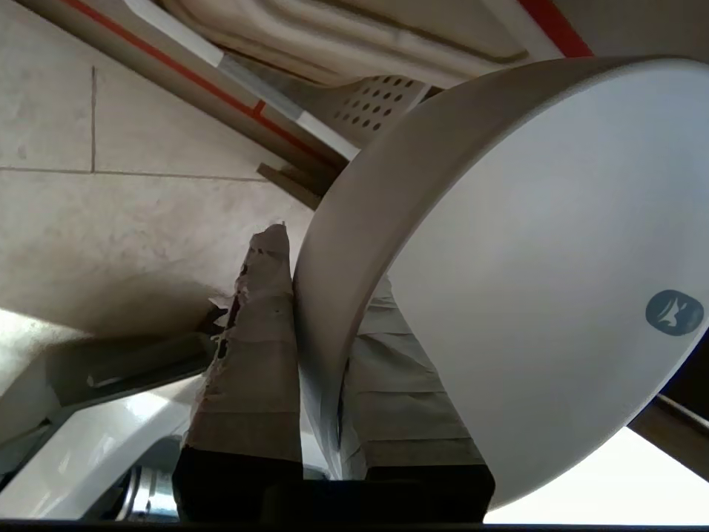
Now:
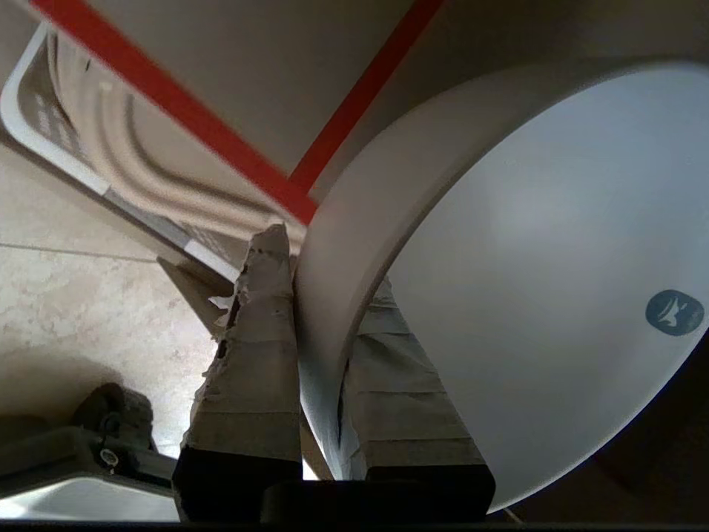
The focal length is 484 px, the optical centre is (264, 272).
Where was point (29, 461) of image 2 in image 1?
[165, 360]
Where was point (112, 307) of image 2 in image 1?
[216, 229]
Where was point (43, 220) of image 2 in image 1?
[146, 145]
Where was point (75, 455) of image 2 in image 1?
[204, 352]
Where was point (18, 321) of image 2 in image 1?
[133, 248]
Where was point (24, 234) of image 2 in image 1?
[131, 161]
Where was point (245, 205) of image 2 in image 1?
[374, 24]
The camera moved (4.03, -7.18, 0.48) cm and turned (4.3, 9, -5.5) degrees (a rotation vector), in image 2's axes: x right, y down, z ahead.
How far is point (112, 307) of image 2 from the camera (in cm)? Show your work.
Same point in image 1: (216, 229)
Lens distortion: small
With the camera's turn undone = (216, 229) rotated by (-4.3, -9, 5.5) degrees = (141, 257)
Disparity in y = 257 - 307 = -50 px
Pixels from centre = 257 - 272 = -15 px
Depth = (focal length * move down - pixels from centre * move ahead) / disparity = (484 * (-7.18) - (-15) * 0.48) / (-50) = (-3475.12 - (-7.2)) / (-50) = -3467.92 / (-50) = 69.4 cm
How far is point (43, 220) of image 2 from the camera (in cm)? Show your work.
Same point in image 1: (146, 145)
Lens distortion: small
With the camera's turn undone = (146, 145) rotated by (-4.3, -9, 5.5) degrees = (76, 163)
Disparity in y = 163 - 220 = -57 px
Pixels from centre = 163 - 272 = -109 px
Depth = (focal length * move down - pixels from centre * move ahead) / disparity = (484 * (-7.18) - (-109) * 0.48) / (-57) = (-3475.12 - (-52.32)) / (-57) = -3422.8 / (-57) = 60.0 cm
